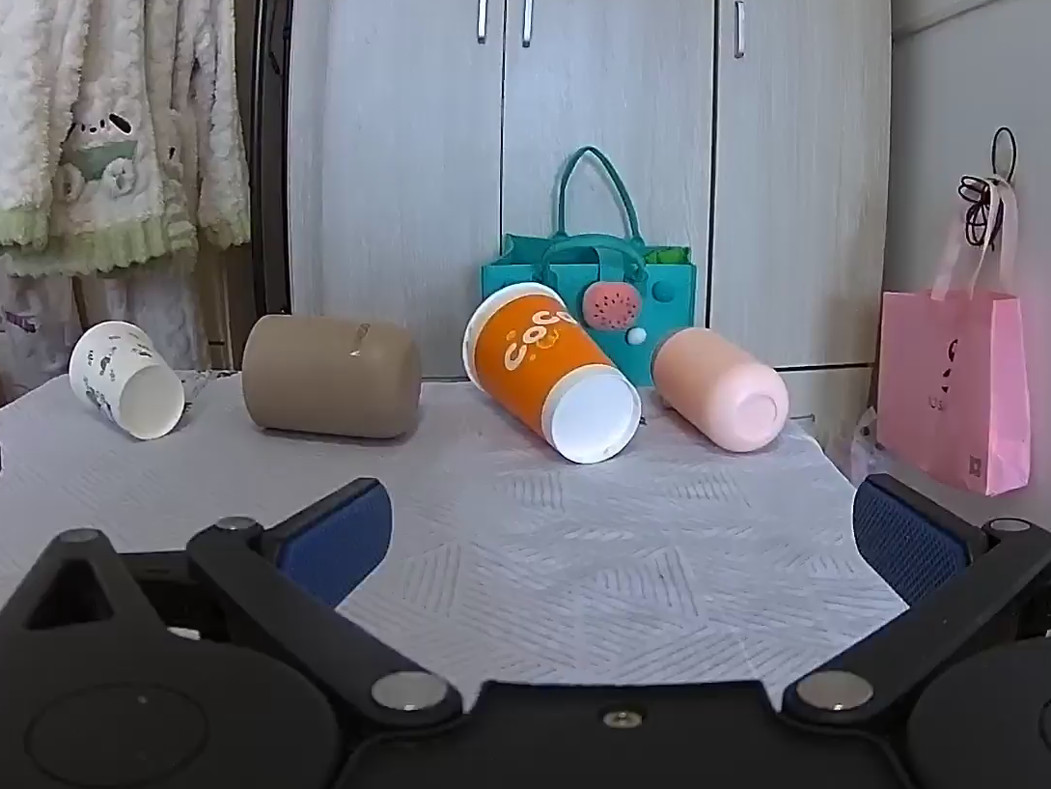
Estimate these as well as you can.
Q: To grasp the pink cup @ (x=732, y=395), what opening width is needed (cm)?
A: 5.7 centimetres
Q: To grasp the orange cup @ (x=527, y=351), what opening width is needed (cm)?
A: 6.9 centimetres
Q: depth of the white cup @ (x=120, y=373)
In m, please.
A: Roughly 0.384 metres.
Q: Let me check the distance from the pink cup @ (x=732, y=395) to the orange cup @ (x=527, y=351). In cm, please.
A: Roughly 13.1 centimetres in a straight line.
